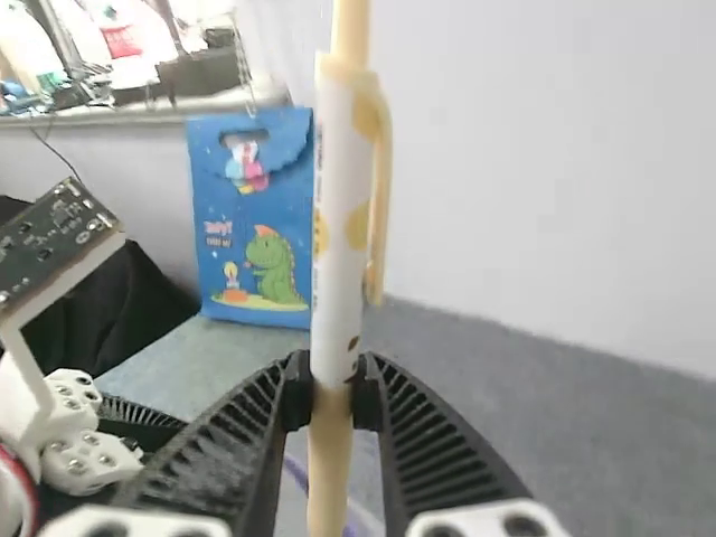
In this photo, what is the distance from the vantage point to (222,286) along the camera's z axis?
28.91 inches

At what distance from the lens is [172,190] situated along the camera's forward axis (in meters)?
0.952

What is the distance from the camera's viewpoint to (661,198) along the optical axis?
44.2cm

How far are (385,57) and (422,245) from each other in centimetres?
22.6

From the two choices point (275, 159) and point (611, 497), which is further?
point (275, 159)

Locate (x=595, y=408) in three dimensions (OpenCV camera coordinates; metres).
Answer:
(0.208, 0.124, 0.436)

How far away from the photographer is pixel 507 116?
1.632ft

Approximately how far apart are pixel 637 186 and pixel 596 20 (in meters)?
0.144

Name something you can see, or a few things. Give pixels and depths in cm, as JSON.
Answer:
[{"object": "blue gift bag", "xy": [252, 224], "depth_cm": 69.5}]

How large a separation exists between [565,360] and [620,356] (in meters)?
0.054

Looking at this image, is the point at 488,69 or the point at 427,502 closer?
the point at 427,502

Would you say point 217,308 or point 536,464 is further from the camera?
point 217,308

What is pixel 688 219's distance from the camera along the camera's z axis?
435 millimetres

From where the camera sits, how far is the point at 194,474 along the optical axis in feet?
0.282

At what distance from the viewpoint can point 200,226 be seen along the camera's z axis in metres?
0.739

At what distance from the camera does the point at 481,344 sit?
54.0 cm

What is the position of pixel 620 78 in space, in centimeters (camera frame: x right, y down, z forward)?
(22.1, -15.2, 42.0)

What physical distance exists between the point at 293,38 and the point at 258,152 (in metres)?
0.148
